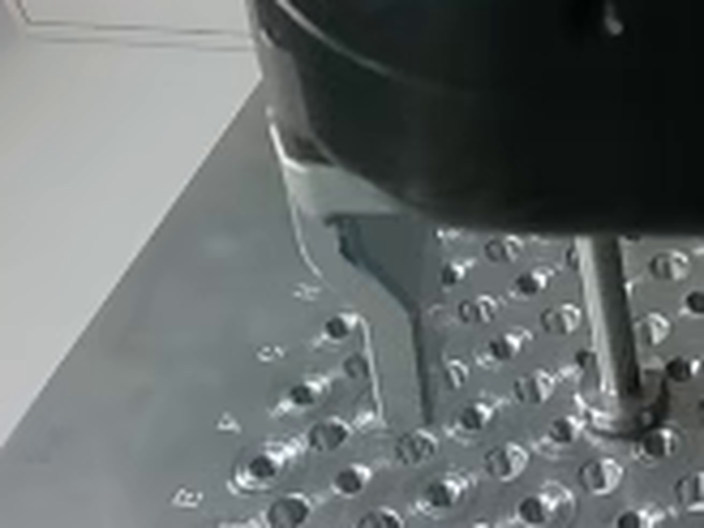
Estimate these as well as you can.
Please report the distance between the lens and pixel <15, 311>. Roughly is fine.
About 145 cm.

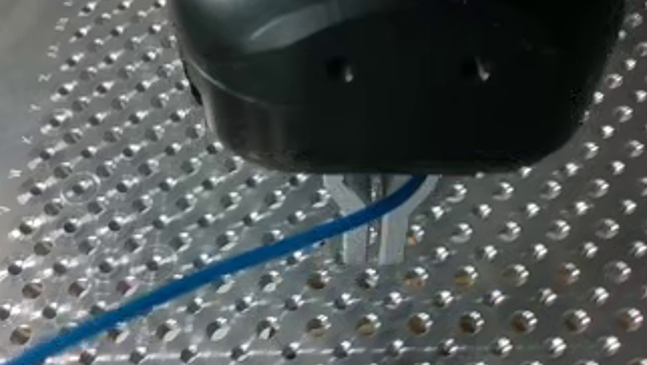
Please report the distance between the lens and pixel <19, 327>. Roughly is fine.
About 25 cm.

